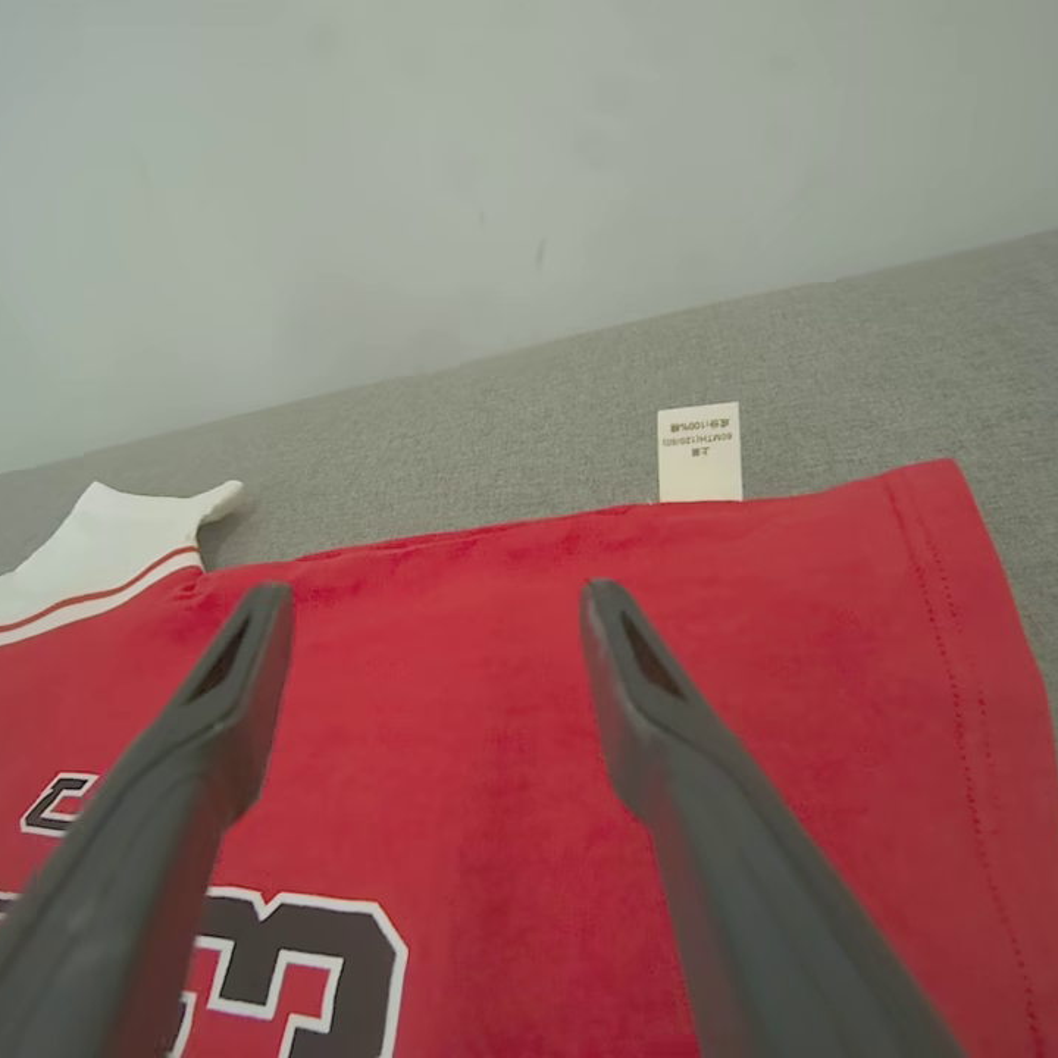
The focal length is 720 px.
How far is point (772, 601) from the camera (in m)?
0.189
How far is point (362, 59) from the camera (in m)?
0.435
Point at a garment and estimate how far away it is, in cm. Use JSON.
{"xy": [437, 916], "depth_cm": 16.8}
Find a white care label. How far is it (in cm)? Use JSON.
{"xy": [698, 431], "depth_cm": 22.7}
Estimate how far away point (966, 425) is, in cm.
23.1
